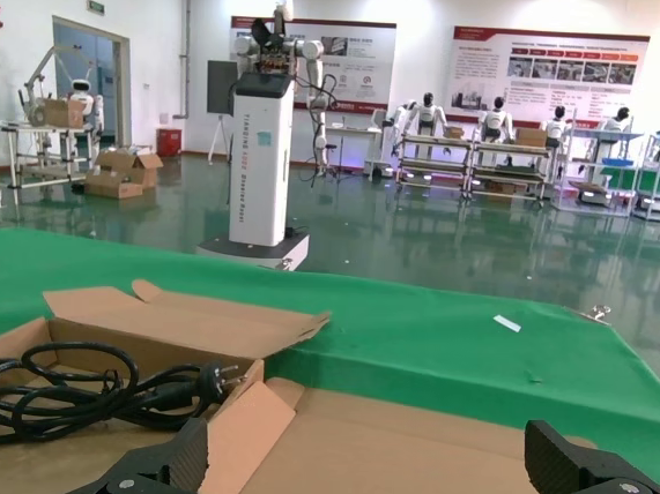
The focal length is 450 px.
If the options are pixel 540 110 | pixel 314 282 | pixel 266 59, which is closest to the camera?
pixel 314 282

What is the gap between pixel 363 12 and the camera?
6091 mm

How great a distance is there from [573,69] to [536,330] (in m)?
6.396

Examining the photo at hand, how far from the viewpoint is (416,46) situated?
20.052 ft

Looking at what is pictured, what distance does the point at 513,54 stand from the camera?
5.888m

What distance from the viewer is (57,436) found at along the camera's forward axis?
1.249 ft

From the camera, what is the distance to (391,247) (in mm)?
3694

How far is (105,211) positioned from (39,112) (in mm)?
1519

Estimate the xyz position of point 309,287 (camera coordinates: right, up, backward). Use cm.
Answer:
(-3.4, -6.8, -75.4)

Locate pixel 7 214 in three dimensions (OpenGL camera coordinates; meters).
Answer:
(-2.721, 0.279, -3.790)

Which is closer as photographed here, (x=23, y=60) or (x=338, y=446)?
(x=338, y=446)

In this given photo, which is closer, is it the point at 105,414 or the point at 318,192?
the point at 105,414

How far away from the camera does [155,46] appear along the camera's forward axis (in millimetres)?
6318

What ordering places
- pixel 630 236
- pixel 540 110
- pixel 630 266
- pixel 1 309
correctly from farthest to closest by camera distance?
pixel 540 110, pixel 630 236, pixel 630 266, pixel 1 309

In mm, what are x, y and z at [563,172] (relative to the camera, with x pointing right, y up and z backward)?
(2910, 930, -5588)

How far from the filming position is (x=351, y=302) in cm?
70.2

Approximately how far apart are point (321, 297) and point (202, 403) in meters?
0.336

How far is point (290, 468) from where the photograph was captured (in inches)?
13.94

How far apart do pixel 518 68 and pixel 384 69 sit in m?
1.771

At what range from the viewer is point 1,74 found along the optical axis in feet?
15.125

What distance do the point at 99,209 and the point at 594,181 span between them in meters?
5.573

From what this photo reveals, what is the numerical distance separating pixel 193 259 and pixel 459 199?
520.6cm

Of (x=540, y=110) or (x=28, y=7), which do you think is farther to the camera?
(x=540, y=110)
